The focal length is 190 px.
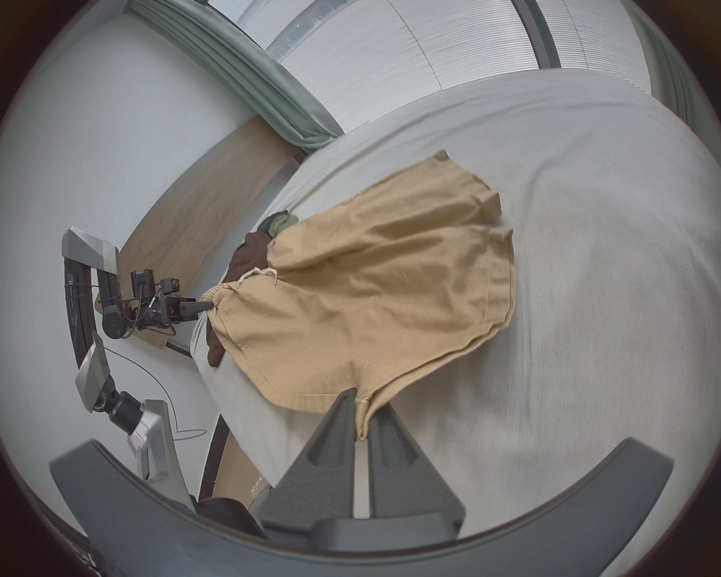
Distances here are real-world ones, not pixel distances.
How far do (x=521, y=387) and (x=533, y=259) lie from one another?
0.119 meters

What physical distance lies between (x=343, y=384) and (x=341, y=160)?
75.7 centimetres

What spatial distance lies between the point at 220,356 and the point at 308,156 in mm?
1292

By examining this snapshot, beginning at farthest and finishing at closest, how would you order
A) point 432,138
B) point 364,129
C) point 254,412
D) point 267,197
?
1. point 267,197
2. point 364,129
3. point 432,138
4. point 254,412

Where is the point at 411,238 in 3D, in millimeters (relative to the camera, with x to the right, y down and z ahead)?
(58, -57, 213)

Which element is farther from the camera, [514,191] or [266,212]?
[266,212]

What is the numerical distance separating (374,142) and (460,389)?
0.692 metres

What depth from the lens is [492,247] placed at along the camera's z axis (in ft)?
0.535

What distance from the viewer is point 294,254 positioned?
355 millimetres

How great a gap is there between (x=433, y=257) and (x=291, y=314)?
21.0 centimetres

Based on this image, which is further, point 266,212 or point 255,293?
point 266,212

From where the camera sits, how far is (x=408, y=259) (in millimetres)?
204

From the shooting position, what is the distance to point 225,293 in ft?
1.051

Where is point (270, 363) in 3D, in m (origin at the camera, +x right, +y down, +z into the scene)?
(-0.122, 0.101, 0.243)

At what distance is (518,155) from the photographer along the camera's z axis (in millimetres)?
211

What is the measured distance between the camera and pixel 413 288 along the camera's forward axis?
19.3 centimetres

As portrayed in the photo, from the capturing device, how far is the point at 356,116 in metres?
0.992

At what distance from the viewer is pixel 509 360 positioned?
12.7cm

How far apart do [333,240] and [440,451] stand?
0.300 meters

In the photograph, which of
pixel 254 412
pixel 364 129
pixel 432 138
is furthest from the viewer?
pixel 364 129

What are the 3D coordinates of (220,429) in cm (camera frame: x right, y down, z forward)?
(-81.4, 81.9, 82.2)

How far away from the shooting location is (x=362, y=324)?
0.696 ft

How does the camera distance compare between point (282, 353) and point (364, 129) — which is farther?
point (364, 129)
